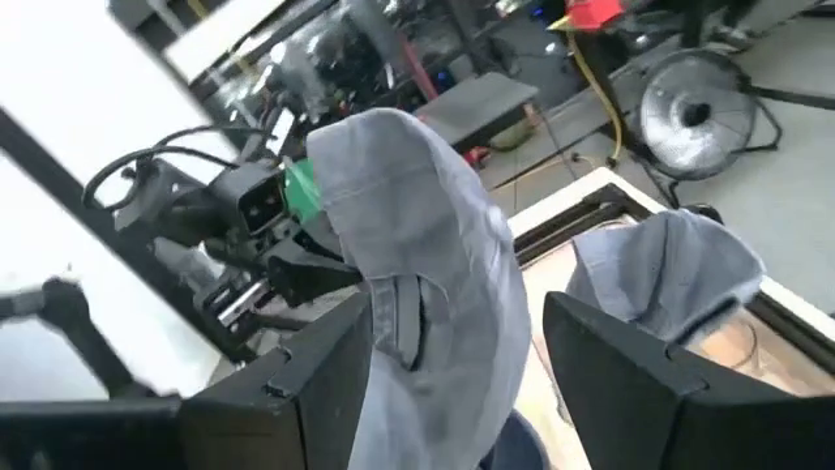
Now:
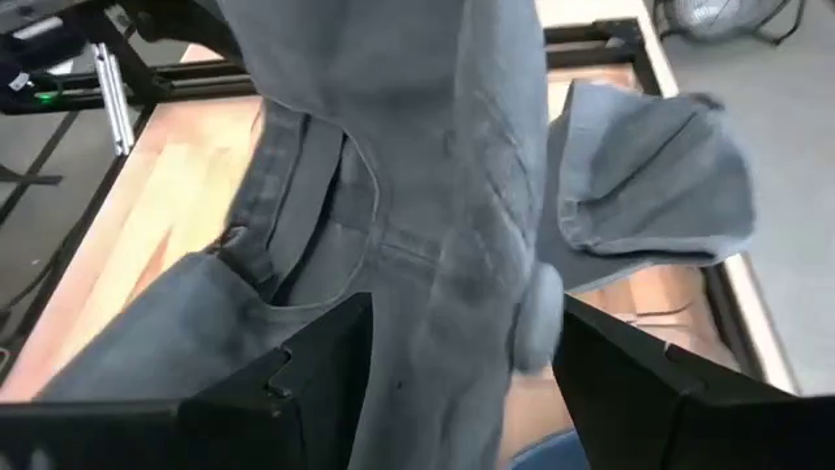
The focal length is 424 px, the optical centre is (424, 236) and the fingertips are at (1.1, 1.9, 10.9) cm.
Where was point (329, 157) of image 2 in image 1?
[414, 297]
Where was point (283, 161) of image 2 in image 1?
[390, 311]
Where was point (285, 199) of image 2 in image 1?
[397, 331]
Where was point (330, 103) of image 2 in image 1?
[405, 260]
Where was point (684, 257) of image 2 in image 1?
[720, 312]
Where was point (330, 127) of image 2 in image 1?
[409, 278]
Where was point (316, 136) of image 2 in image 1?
[403, 288]
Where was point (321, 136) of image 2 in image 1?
[406, 287]
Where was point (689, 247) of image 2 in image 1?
[718, 303]
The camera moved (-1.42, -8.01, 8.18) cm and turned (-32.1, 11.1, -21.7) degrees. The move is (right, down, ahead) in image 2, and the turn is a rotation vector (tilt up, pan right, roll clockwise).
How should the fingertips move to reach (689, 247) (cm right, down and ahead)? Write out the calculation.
In image 1: (718, 303)
Lens distortion: small
Without the rotation = (718, 303) rotated by (32.1, -11.1, 21.7) degrees = (614, 151)
Shift in y = 151 − 247 = -96 px
Pixels from centre = 151 − 236 = -85 px
Depth = (focal length × move down − pixels from centre × move ahead) / shift = (424 × (-8.01) − (-85) × 8.18) / (-96) = (-3396.24 − (-695.3)) / (-96) = -2700.94 / (-96) = 28.1 cm
Right of the camera ≈ 17.8 cm
Down from the camera ≈ 0.7 cm
From the fingertips = (right, down, depth) − fingertips = (17.8, 0.7, 28.1) − (1.1, 1.9, 10.9) = (16.7, -1.2, 17.2) cm
Between the fingers? no
